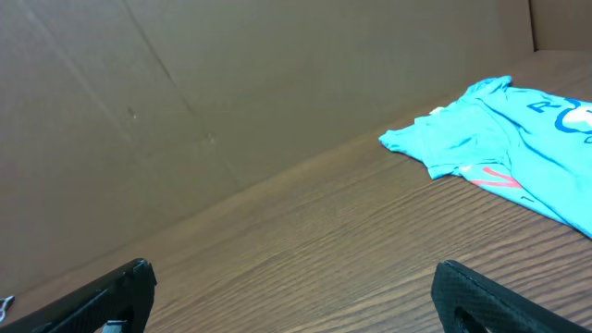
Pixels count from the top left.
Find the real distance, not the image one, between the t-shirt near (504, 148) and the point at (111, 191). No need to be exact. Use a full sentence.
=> The distance of the t-shirt near (504, 148) from the point at (111, 191) is about 70 centimetres.
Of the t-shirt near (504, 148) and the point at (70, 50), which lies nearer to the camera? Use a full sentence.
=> Measured from the camera, the closer of the t-shirt near (504, 148) and the point at (70, 50) is the t-shirt near (504, 148).
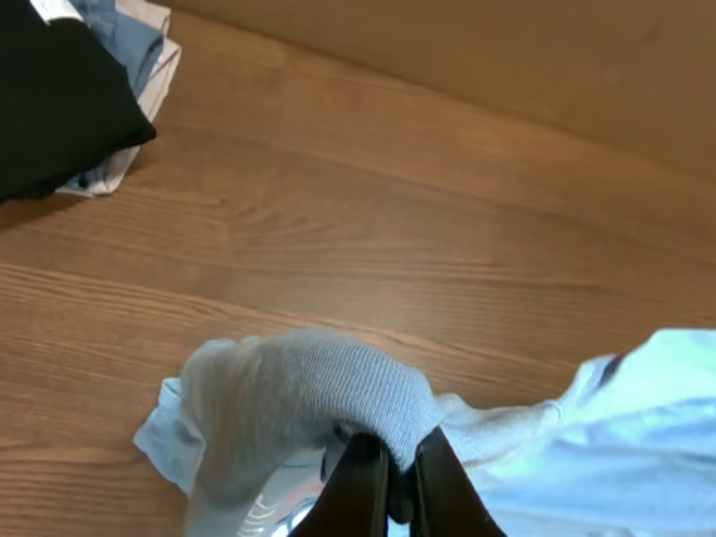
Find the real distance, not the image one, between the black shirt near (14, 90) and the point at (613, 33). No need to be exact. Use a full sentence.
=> The distance of the black shirt near (14, 90) from the point at (613, 33) is about 63 centimetres.
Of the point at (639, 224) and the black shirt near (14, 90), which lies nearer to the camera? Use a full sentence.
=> Measured from the camera, the closer of the point at (639, 224) and the black shirt near (14, 90) is the black shirt near (14, 90).
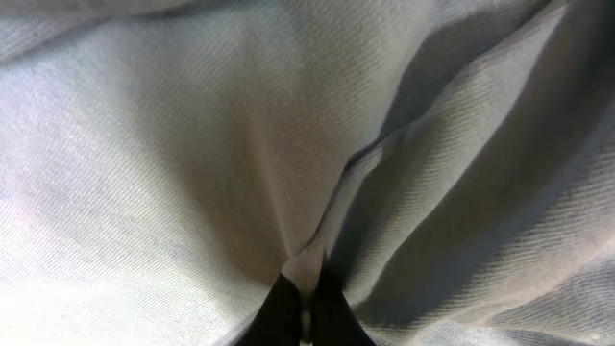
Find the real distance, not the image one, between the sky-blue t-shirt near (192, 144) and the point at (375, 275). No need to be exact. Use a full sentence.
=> The distance of the sky-blue t-shirt near (192, 144) from the point at (375, 275) is about 6 centimetres.
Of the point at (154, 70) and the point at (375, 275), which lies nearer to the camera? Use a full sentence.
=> Measured from the camera, the closer of the point at (154, 70) and the point at (375, 275) is the point at (154, 70).
